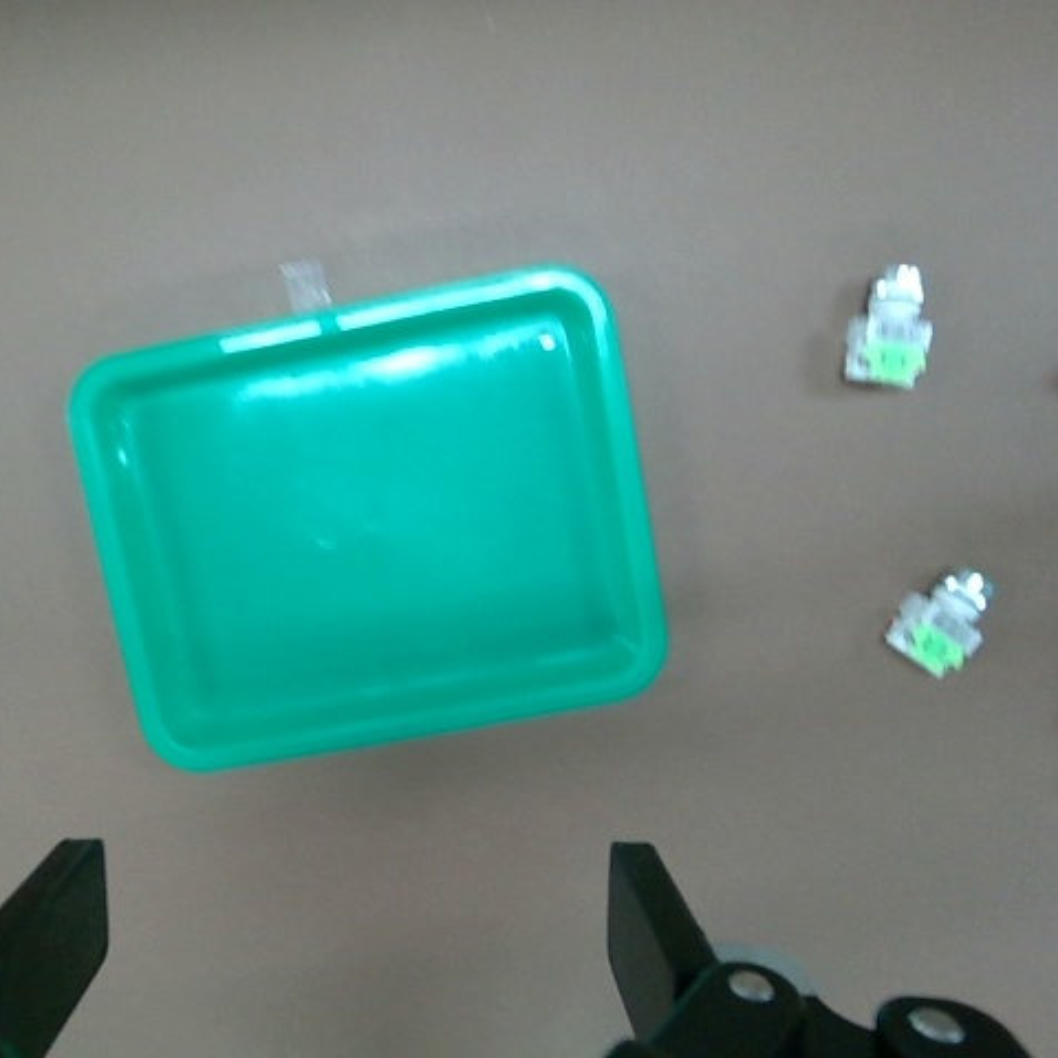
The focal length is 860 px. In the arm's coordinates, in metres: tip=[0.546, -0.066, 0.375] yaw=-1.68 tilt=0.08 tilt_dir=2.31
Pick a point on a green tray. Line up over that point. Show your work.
Green tray: at (371, 512)
Going straight down, the gripper lands at: (430, 546)
Error right in the image ≈ -0.037 m
Error up in the image ≈ 0.022 m
Image right, in the arm's axes = (cos(yaw), sin(yaw)) = (cos(-1.68), sin(-1.68)) = (-0.109, -0.994)
Image up, in the arm's axes = (-sin(yaw), cos(yaw)) = (0.994, -0.109)
Move = error right × image right + error up × image up = -0.037 × (-0.109, -0.994) + 0.022 × (0.994, -0.109) = (0.026, 0.034) m
Goal = tip + move = (0.546, -0.066) + (0.026, 0.034) = (0.572, -0.032) m
Length of the move = √(0.026² + 0.034²) = 0.043 m
Lined up before moving (within 0.02 m)? 0.043 ≥ 0.02, so no
